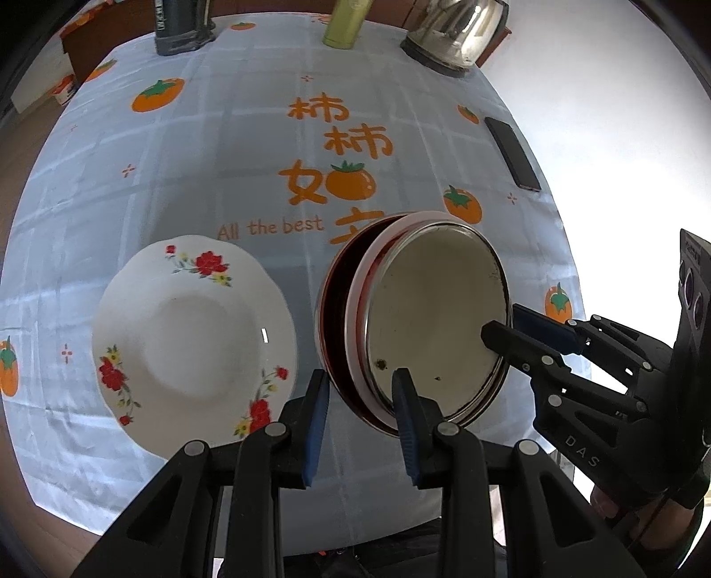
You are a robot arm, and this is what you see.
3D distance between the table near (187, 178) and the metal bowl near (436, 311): 278 mm.
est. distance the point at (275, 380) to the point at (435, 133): 384 mm.
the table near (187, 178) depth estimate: 227 mm.
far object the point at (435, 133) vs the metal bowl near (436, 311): The point at (435, 133).
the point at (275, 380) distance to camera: 187 mm.
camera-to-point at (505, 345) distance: 143 mm.
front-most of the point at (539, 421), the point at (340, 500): The point at (539, 421).
